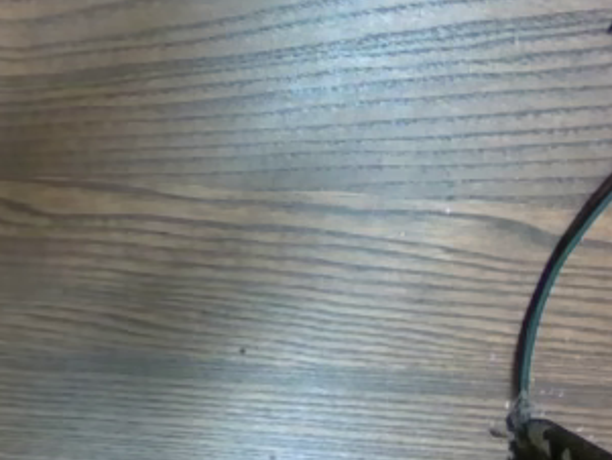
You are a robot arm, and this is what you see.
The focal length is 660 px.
Operator: Is the surface at [11, 104] or the surface at [482, 359] the nearer one? Return JSON.
Robot: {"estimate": "surface at [11, 104]"}
Operator: Compute the depth of the surface at [147, 436] in camera coordinates. (in centimeters) No need to be exact. Return JSON.
Robot: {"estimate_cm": 28}
Operator: How far does the camera sit from the surface at [179, 442], in centimeters? No need to be exact. Return JSON.
Robot: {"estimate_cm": 28}
Operator: How far do you reckon the surface at [11, 104] is from the surface at [566, 82], in centimeters? No need to be exact. Return JSON.
Robot: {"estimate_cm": 21}
Operator: What's the distance from my viewpoint to the surface at [64, 145], in centimeters? No need to be exact. Return JSON.
Robot: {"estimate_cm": 25}
Operator: Please report the distance between the lens and the surface at [488, 106]. (in centimeters) No need to be exact. Return JSON.
Robot: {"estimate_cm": 27}
Operator: Estimate the camera's range to the surface at [566, 82]. (in centimeters) No need to be exact. Return JSON.
Robot: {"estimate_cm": 27}
